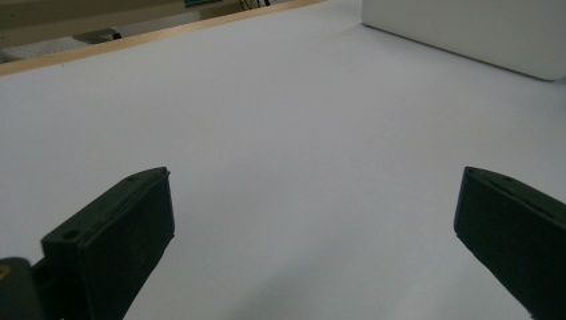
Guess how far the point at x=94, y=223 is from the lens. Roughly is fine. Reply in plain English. Seen from the camera, the point at x=94, y=223 lies at a depth of 0.06m.
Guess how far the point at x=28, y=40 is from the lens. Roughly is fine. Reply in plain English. Seen from the camera, the point at x=28, y=40 lies at a depth of 1.10m.
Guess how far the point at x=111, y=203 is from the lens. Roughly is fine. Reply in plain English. Seen from the camera, the point at x=111, y=203 lies at a depth of 0.07m.
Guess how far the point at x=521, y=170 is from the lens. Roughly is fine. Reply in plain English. Seen from the camera, the point at x=521, y=170 lies at a depth of 0.21m.
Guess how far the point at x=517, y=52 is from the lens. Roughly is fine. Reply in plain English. Seen from the camera, the point at x=517, y=52 lies at a depth of 0.32m.
